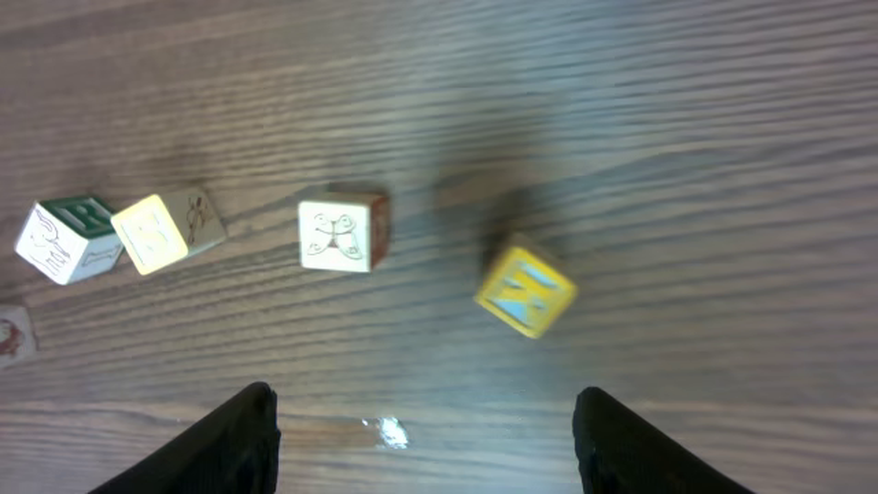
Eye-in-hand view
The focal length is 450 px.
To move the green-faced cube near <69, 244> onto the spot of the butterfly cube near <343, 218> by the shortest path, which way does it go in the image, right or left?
Right
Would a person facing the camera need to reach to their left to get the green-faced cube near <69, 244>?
No
